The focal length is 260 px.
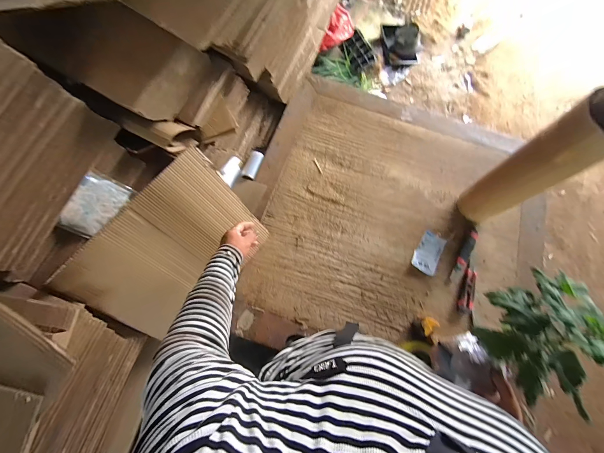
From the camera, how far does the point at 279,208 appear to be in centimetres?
86.6

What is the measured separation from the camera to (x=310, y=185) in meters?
0.898

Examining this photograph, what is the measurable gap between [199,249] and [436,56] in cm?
212.5

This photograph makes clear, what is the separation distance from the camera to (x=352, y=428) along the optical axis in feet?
0.692

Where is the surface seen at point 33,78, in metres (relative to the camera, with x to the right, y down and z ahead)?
(-0.437, -0.241, 0.427)

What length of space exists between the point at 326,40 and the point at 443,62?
3.141 ft

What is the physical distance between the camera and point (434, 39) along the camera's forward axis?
1.847 meters

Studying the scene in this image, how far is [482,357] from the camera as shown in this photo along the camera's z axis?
49.0cm

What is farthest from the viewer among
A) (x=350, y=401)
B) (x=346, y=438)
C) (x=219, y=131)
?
(x=219, y=131)

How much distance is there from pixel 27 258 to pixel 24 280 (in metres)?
0.068

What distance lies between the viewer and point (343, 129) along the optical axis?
96.9 centimetres

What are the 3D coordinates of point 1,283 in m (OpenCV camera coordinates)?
(-0.572, 0.108, 0.500)

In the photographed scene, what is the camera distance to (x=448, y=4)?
190.9 cm

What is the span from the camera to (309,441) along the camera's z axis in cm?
20.0

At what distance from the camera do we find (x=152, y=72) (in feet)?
1.718

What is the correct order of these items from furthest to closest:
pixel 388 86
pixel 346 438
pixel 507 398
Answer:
pixel 388 86 → pixel 507 398 → pixel 346 438

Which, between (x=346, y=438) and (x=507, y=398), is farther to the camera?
(x=507, y=398)

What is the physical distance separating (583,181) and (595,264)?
50.1cm

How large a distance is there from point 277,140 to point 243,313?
593mm

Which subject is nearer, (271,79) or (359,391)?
(359,391)

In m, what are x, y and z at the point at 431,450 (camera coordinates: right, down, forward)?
(0.098, 0.169, 0.198)

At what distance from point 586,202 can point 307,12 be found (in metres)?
1.860

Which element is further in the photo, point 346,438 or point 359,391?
point 359,391
